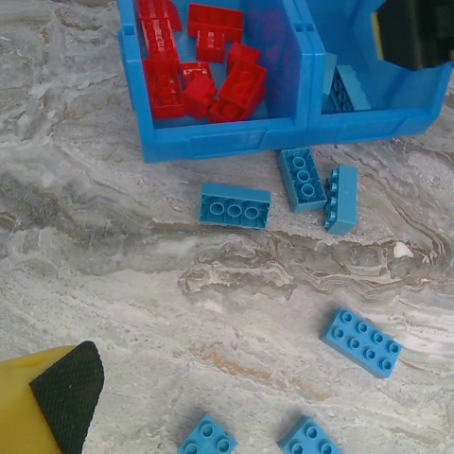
Q: my fingertips and the light blue lego @ (305, 191), less than 0.5 metres apart? Reply YES or NO.
A: YES
Q: Determine the axial distance between the fingertips and the light blue brick @ (340, 207). No need to be exact.
A: 0.26 metres
Q: To get my fingers lined up with the light blue brick @ (340, 207), which way and how far do I move sideways? No need to be exact.
A: right 0.06 metres
